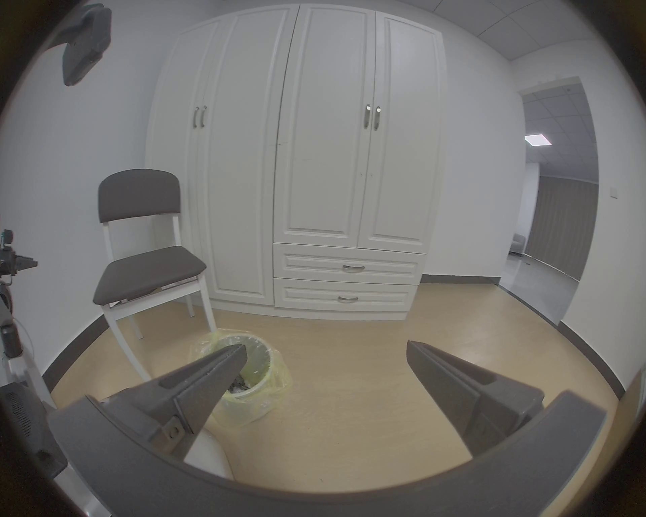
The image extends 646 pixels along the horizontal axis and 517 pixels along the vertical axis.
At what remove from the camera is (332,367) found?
68.3cm

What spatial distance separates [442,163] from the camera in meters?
0.69

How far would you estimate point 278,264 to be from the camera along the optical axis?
0.85 meters

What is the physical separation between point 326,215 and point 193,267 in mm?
569

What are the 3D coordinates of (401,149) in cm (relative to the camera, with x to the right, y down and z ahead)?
(35.6, -49.3, 67.0)

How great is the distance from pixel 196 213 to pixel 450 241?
1925 millimetres

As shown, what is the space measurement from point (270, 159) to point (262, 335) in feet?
2.74

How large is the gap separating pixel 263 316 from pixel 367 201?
2.733 feet

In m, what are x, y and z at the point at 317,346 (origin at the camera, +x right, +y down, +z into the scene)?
(-0.028, 0.427, 0.792)

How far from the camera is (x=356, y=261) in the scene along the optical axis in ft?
2.79

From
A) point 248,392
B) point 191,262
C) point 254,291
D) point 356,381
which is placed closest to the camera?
point 248,392

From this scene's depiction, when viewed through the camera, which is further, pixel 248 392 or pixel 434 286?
pixel 434 286

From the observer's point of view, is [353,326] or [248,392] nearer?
[248,392]

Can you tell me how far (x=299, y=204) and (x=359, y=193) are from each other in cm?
27.3

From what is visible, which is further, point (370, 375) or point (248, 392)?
point (370, 375)

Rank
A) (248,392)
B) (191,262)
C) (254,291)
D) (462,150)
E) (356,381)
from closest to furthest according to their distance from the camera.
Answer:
1. (248,392)
2. (191,262)
3. (356,381)
4. (254,291)
5. (462,150)

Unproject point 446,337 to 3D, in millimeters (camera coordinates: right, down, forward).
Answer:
(743, 474, 857)

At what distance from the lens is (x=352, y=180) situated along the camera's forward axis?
0.72 metres

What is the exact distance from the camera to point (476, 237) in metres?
1.39

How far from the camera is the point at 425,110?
59.3cm

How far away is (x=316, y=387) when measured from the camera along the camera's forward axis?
58.6 cm

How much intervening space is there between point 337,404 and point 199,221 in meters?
1.02

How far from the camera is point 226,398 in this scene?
0.30 meters
